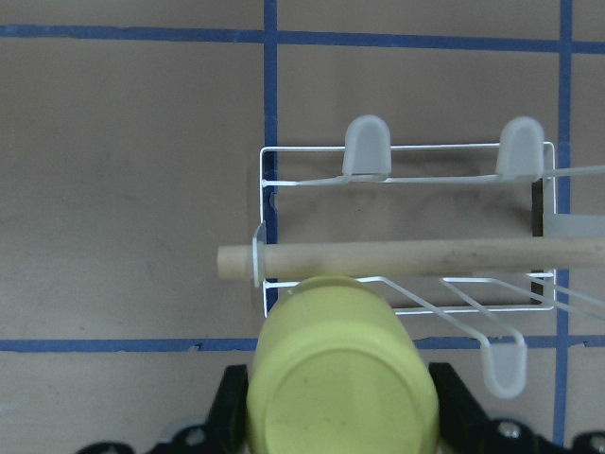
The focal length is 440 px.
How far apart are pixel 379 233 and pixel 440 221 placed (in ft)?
0.164

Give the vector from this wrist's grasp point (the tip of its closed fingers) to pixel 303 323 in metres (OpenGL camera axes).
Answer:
(-0.012, 0.027, 0.018)

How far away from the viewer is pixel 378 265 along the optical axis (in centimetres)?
17.2

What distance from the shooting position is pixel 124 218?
0.336 metres

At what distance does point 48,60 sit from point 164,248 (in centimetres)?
16.5

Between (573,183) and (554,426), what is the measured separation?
0.655ft

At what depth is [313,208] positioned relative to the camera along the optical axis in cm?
34.2

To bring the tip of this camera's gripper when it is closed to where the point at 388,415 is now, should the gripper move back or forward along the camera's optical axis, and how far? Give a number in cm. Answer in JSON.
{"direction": "back", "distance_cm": 2.8}

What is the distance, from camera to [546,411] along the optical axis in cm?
36.1

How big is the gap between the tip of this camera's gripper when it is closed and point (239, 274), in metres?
0.054

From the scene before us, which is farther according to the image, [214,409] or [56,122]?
[56,122]

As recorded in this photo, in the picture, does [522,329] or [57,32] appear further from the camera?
[522,329]

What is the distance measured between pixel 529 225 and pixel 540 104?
0.096 m

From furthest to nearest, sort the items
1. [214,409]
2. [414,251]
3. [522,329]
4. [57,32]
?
[522,329] → [57,32] → [414,251] → [214,409]

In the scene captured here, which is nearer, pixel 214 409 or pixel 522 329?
pixel 214 409

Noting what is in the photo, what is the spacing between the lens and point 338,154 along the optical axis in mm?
340

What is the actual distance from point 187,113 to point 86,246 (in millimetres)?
127

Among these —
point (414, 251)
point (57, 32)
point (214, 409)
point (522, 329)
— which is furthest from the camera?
point (522, 329)

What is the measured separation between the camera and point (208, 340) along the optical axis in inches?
13.56

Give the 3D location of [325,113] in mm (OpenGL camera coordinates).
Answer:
(16, 88, -339)

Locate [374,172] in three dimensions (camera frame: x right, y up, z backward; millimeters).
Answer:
(30, 23, -188)

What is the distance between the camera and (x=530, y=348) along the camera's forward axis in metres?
0.357

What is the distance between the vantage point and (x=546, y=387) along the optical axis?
36.0cm

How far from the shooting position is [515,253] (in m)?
0.175

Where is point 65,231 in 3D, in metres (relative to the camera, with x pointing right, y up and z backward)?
(-0.182, -0.003, -0.334)

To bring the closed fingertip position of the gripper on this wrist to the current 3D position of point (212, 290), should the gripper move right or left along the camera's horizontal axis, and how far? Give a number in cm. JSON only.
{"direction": "left", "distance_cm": 8.3}

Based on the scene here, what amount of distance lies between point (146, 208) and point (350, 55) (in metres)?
0.195
